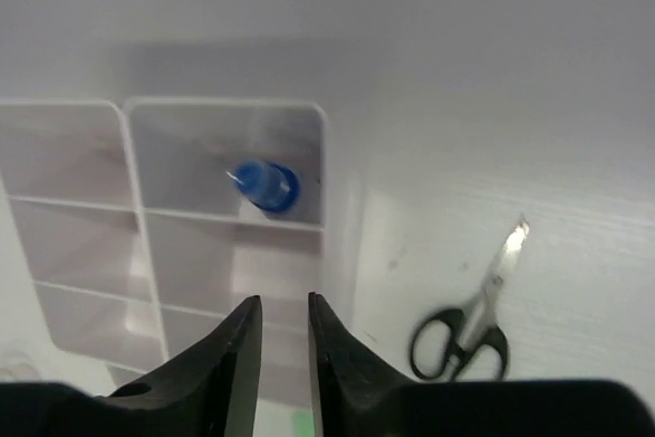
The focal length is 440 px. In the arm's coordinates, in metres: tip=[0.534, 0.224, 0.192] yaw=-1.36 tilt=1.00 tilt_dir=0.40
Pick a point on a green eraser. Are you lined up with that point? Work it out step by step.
Green eraser: at (304, 430)
Spot straight below the gripper: (361, 297)
Offset right in the image ≈ -0.039 m
Offset up in the image ≈ -0.087 m
Image right, in the arm's axes = (cos(yaw), sin(yaw)) = (cos(-1.36), sin(-1.36)) = (0.209, -0.978)
Image up, in the arm's axes = (-sin(yaw), cos(yaw)) = (0.978, 0.209)
Move = offset right × image right + offset up × image up = -0.039 × (0.209, -0.978) + (-0.087) × (0.978, 0.209) = (-0.093, 0.020) m
Goal = tip + move = (0.534, 0.224) + (-0.093, 0.020) = (0.441, 0.244) m
Length of the move = √((-0.093)² + 0.020²) = 0.095 m
Lined up (within 0.02 m)? 0.095 ≥ 0.02, so no
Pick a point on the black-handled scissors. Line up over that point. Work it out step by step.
Black-handled scissors: at (470, 322)
Spot straight below the gripper: (361, 297)
Offset right in the image ≈ 0.068 m
Offset up in the image ≈ -0.017 m
Image right, in the arm's axes = (cos(yaw), sin(yaw)) = (cos(-1.36), sin(-1.36)) = (0.209, -0.978)
Image up, in the arm's axes = (-sin(yaw), cos(yaw)) = (0.978, 0.209)
Move = offset right × image right + offset up × image up = 0.068 × (0.209, -0.978) + (-0.017) × (0.978, 0.209) = (-0.002, -0.070) m
Goal = tip + move = (0.534, 0.224) + (-0.002, -0.070) = (0.532, 0.154) m
Length of the move = √((-0.002)² + (-0.070)²) = 0.070 m
Already lined up (within 0.02 m)? 0.070 ≥ 0.02, so no
